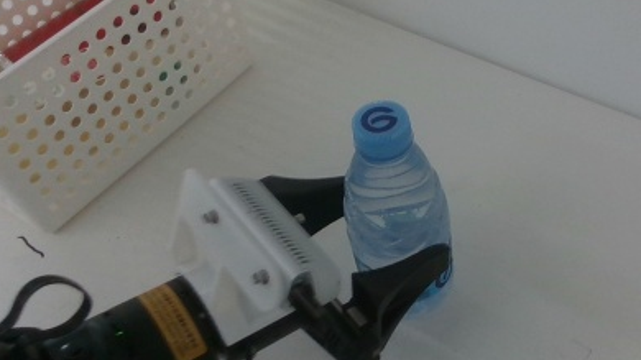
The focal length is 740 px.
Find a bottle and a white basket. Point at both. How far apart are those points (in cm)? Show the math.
Bottle: at (395, 206), depth ≈ 41.7 cm
White basket: at (41, 129), depth ≈ 50.5 cm
Difference in the image plane ≈ 24.9 cm
Depth difference = 50.5 - 41.7 = 8.8 cm
Total distance = sqrt(difference in the image plane^2 + depth difference^2) = sqrt(24.9^2 + 8.8^2) = 26.4 cm
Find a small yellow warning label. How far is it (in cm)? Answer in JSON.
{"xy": [161, 303], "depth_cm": 35.8}
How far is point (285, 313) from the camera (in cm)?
33.9
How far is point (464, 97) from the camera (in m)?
0.63
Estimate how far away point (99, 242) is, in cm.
56.0
